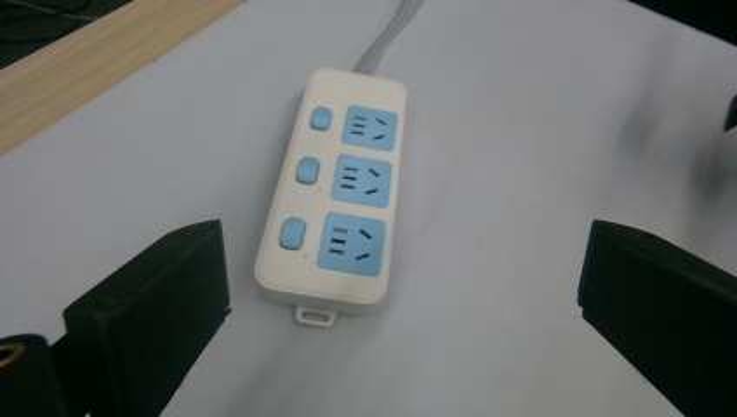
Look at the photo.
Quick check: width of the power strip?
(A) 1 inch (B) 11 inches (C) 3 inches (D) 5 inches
(C) 3 inches
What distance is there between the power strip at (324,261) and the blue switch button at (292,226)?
1 inch.
